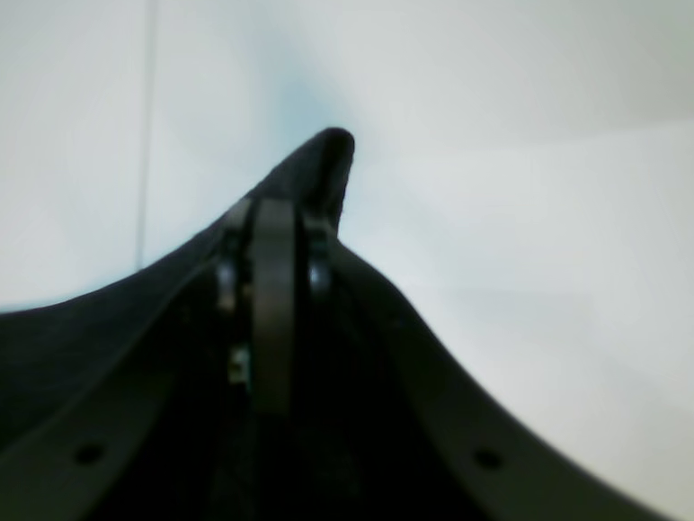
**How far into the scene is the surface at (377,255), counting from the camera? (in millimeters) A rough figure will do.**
221 mm

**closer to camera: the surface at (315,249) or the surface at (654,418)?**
the surface at (315,249)

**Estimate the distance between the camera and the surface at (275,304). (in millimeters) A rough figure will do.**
89 mm

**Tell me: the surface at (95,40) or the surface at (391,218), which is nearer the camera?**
the surface at (391,218)

